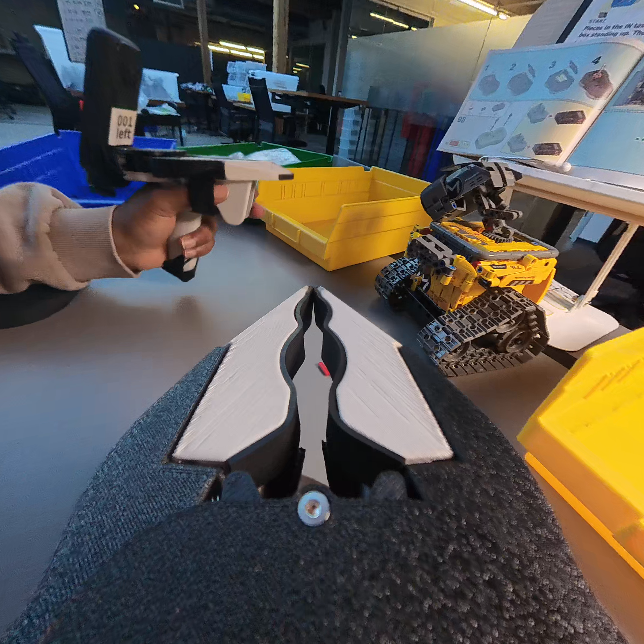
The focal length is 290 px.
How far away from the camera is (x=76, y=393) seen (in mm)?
228

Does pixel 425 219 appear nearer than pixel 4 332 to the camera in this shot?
No

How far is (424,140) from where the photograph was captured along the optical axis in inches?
179.00

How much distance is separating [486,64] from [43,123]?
7.066 meters

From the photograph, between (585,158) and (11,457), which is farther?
(585,158)

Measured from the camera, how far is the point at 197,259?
330mm

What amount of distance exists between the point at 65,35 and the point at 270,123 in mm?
1941

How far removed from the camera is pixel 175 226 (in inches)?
11.62

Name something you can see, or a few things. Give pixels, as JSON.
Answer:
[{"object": "small red pin", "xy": [323, 368]}]

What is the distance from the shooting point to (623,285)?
5.415 ft

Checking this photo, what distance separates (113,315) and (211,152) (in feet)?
1.564

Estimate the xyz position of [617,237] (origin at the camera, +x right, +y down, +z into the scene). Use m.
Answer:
(1.606, -0.462, 1.619)

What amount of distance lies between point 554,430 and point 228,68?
649.5cm

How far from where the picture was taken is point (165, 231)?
28.3cm

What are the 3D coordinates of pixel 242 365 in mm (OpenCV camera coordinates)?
(-24, 13, 88)

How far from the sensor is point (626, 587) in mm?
171

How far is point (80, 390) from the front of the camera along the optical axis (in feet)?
0.753

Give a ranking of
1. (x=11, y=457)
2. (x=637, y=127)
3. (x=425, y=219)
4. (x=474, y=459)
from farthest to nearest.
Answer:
(x=425, y=219) → (x=637, y=127) → (x=11, y=457) → (x=474, y=459)
